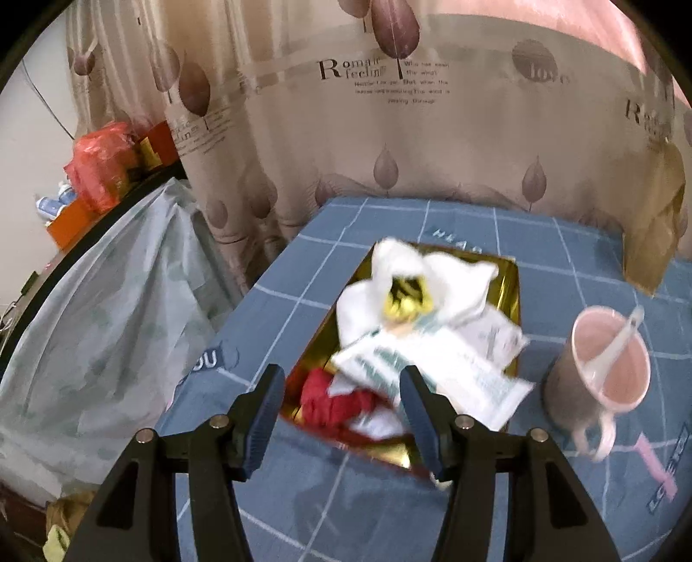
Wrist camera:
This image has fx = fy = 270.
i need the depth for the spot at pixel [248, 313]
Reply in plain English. Looks like 33.4 cm.
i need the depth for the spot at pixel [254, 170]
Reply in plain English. Looks like 57.2 cm.
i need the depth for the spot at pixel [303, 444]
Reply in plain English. Looks like 21.0 cm.
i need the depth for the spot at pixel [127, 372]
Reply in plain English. Looks like 49.9 cm.
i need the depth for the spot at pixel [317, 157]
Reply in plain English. Looks like 49.1 cm.
